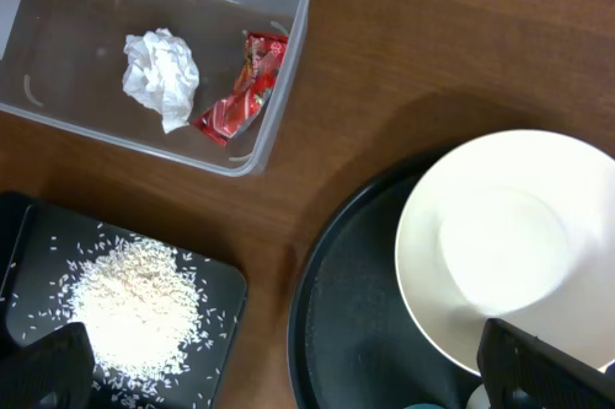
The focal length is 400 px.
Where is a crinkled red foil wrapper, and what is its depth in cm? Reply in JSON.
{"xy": [223, 122], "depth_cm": 37.0}
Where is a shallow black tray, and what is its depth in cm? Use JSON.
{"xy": [370, 370], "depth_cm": 37.0}
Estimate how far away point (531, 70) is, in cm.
37.3
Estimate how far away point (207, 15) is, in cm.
40.6
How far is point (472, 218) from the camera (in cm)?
36.5
